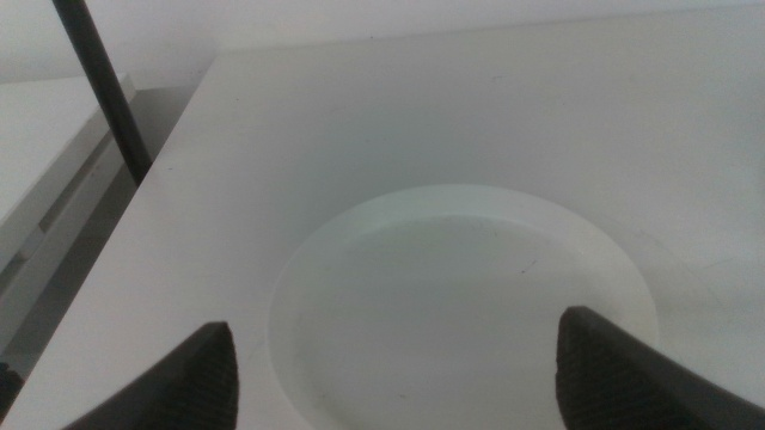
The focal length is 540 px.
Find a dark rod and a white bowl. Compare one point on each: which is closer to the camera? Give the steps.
Dark rod: pixel (103, 83), depth: about 38.7 cm
White bowl: pixel (465, 298), depth: about 28.7 cm
Compare the depths: 28.7 < 38.7
Closer to the camera: white bowl
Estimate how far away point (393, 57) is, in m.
0.57
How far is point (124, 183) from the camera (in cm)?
47.9
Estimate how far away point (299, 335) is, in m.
0.27
